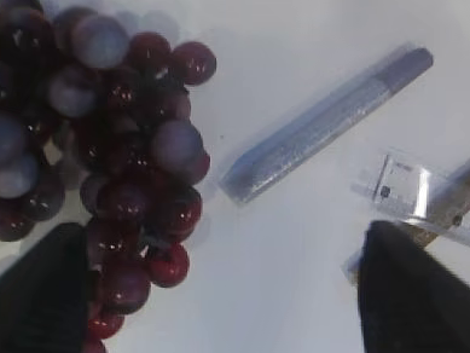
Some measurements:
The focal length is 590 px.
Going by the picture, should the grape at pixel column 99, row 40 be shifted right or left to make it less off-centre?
Right.
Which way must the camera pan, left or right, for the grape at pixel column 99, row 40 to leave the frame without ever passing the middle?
Right.
